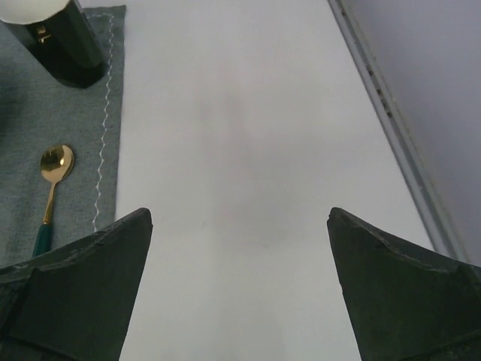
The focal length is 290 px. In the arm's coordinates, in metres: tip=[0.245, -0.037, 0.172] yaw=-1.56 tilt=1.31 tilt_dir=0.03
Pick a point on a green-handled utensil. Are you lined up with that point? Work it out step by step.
Green-handled utensil: at (57, 159)
Where the gripper would land if lowered straight down: (245, 263)
Gap right in the picture ≈ -0.223 m
Gap up in the picture ≈ 0.117 m
Picture right, in the arm's axes = (cos(yaw), sin(yaw)) = (cos(-1.56), sin(-1.56)) = (0.011, -1.000)
Picture up, in the arm's axes = (-sin(yaw), cos(yaw)) = (1.000, 0.011)
Move = gap right × picture right + gap up × picture up = -0.223 × (0.011, -1.000) + 0.117 × (1.000, 0.011) = (0.115, 0.224) m
Target = tip + move = (0.245, -0.037) + (0.115, 0.224) = (0.360, 0.187) m
Distance to move = √(0.115² + 0.224²) = 0.252 m
Lined up (within 0.02 m)? 0.252 ≥ 0.02, so no
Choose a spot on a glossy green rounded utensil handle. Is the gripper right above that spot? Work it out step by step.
Glossy green rounded utensil handle: at (43, 236)
Where the gripper would land if lowered straight down: (245, 263)
Gap right in the picture ≈ -0.218 m
Gap up in the picture ≈ 0.026 m
Picture right, in the arm's axes = (cos(yaw), sin(yaw)) = (cos(-1.56), sin(-1.56)) = (0.011, -1.000)
Picture up, in the arm's axes = (-sin(yaw), cos(yaw)) = (1.000, 0.011)
Move = gap right × picture right + gap up × picture up = -0.218 × (0.011, -1.000) + 0.026 × (1.000, 0.011) = (0.024, 0.218) m
Target = tip + move = (0.245, -0.037) + (0.024, 0.218) = (0.269, 0.181) m
Distance to move = √(0.024² + 0.218²) = 0.219 m
Lined up (within 0.02 m)? 0.219 ≥ 0.02, so no
